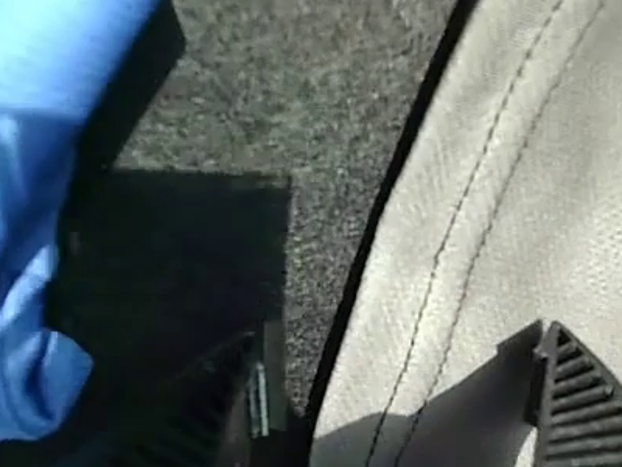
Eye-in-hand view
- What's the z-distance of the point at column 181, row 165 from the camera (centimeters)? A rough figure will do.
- 13 cm
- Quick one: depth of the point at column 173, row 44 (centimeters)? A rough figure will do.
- 12 cm
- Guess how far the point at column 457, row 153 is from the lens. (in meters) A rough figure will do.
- 0.12 m
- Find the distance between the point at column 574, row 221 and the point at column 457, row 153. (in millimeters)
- 28 mm
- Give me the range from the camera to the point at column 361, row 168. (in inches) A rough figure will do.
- 5 in
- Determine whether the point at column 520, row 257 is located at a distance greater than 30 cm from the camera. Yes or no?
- no
